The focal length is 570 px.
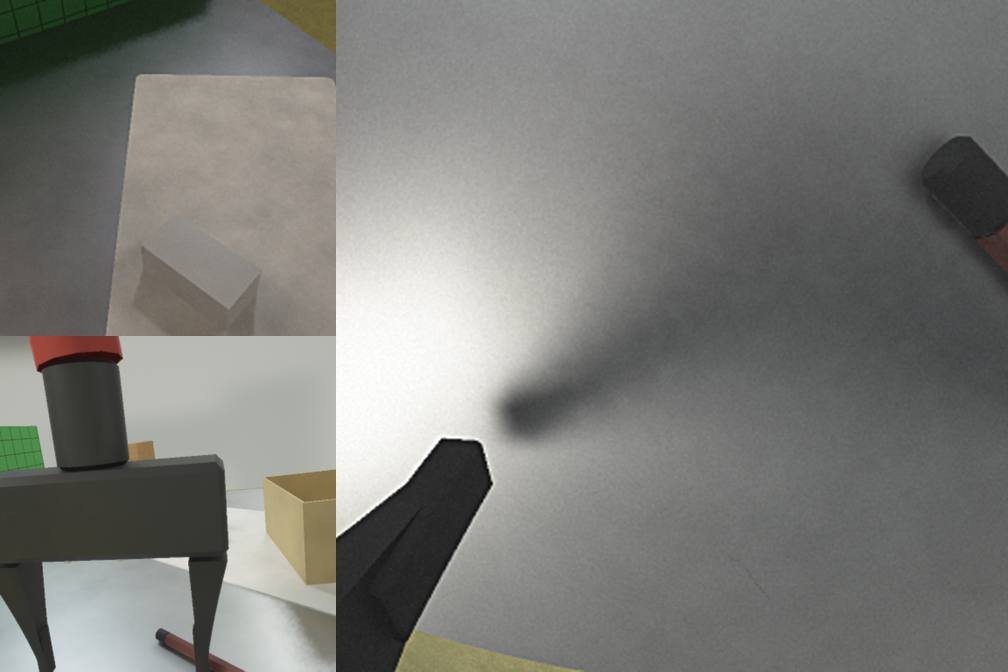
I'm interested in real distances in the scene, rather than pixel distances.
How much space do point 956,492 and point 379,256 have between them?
0.115m

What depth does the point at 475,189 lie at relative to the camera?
86 mm

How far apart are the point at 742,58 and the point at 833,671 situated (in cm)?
13.4

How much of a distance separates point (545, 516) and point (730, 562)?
0.038 meters

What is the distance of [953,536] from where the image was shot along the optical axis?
0.325 feet

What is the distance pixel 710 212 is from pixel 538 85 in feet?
0.108

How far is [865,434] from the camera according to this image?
0.304 feet

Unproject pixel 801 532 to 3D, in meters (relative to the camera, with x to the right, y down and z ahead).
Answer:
(0.024, 0.038, 0.103)

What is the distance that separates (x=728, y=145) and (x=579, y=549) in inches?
3.31

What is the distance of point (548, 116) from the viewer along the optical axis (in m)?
0.080

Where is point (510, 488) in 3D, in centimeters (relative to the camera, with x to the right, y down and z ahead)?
(-3.3, 3.0, 10.8)

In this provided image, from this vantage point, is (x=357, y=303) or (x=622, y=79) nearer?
(x=622, y=79)

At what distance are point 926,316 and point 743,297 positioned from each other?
3.0cm

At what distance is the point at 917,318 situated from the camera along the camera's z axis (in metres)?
0.084

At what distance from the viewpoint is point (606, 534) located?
0.109 metres

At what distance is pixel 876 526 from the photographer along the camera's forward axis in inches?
3.94

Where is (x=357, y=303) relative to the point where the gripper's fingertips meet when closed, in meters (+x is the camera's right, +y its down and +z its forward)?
(-0.081, -0.028, 0.008)

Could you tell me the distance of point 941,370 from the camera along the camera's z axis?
0.086 m

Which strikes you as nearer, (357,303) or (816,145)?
(816,145)

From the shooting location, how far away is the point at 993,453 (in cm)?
9.1

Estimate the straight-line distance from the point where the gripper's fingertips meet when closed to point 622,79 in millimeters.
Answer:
67

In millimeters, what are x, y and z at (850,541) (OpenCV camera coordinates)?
(34, 41, 102)
